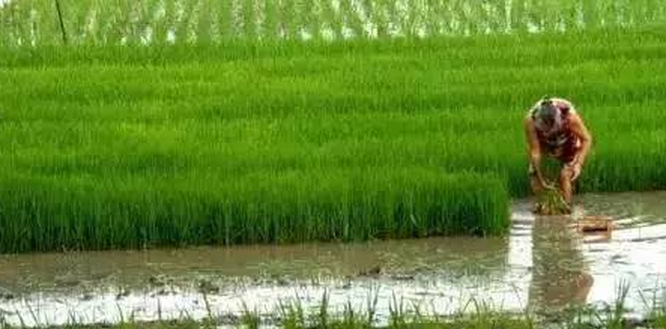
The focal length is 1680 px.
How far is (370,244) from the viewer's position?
21.3 feet

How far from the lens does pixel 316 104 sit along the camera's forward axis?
8.66m

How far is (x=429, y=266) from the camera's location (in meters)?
6.07

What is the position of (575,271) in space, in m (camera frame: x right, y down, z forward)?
(0.85, 0.38, 5.94)

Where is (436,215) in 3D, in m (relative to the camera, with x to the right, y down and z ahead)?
(0.41, 0.20, 6.61)

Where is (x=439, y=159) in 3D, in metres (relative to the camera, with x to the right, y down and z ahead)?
(0.46, -0.02, 7.29)

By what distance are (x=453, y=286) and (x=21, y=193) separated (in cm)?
189

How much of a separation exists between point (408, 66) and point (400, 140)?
219 centimetres

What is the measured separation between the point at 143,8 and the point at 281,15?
1260mm

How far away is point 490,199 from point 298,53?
401 cm

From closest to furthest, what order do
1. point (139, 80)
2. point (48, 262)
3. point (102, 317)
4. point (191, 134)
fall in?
point (102, 317), point (48, 262), point (191, 134), point (139, 80)

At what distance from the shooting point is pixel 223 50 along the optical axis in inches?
419

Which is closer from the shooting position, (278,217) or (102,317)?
(102,317)

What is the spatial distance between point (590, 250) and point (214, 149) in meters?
1.93

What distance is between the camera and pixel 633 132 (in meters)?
7.73

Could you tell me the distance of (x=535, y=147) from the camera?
6742mm

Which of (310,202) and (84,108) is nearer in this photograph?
(310,202)

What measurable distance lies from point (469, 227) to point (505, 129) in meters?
1.37

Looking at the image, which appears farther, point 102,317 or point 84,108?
point 84,108

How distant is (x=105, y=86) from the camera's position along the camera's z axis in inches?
364

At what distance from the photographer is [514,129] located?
7855 millimetres

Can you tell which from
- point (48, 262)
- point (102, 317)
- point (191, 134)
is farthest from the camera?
point (191, 134)

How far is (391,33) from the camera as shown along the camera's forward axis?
39.8 feet
